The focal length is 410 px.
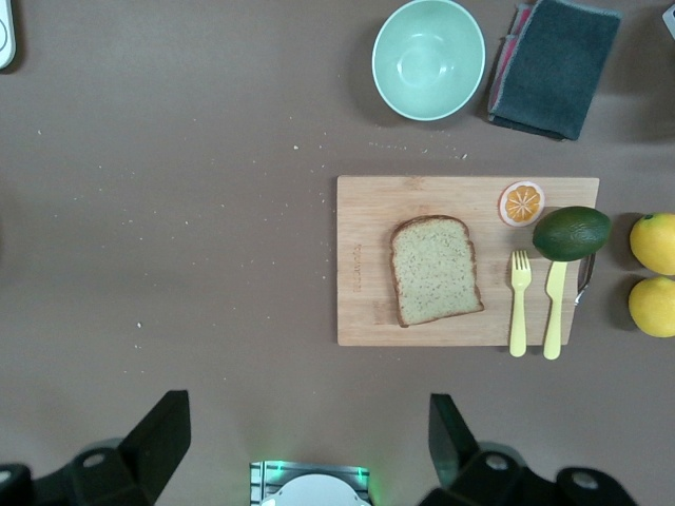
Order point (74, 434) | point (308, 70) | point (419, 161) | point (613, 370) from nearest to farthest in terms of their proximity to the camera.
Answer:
point (308, 70) → point (419, 161) → point (613, 370) → point (74, 434)

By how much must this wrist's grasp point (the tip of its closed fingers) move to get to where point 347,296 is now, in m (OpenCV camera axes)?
(0.021, -0.002, 0.394)

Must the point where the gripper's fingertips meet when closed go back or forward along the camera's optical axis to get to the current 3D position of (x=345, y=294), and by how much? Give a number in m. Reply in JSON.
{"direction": "forward", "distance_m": 0.392}

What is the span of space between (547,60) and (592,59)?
5.0 centimetres

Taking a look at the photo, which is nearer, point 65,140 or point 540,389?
point 65,140

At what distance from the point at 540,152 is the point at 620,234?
16.3 centimetres

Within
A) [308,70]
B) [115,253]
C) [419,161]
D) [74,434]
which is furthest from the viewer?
[74,434]

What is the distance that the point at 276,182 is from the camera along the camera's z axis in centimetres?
52.5

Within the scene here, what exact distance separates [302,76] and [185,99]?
0.146 m

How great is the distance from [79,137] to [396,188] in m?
0.404

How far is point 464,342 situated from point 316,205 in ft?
0.928

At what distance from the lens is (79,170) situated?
52.3 cm

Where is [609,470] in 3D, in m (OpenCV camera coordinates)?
(0.440, 0.354, 0.662)

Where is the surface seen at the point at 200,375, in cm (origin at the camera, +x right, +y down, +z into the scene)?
(-21.1, 18.3, 61.5)

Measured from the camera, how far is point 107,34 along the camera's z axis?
0.474 metres

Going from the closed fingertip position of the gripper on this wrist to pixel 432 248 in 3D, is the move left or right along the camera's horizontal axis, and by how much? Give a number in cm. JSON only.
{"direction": "right", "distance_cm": 12.8}

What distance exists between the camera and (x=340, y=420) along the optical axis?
2.089 feet

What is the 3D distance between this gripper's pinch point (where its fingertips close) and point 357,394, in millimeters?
485

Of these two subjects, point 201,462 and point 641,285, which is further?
point 201,462

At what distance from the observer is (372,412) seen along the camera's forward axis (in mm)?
632

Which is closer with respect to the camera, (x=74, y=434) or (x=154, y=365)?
(x=154, y=365)

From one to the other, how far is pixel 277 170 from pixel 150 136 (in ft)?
0.540

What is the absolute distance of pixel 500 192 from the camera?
511mm

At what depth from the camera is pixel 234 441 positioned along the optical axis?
25.68 inches

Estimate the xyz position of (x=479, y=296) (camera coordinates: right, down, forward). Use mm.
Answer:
(183, 55, 537)

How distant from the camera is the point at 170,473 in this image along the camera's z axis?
0.444ft

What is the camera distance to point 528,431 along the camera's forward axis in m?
0.639
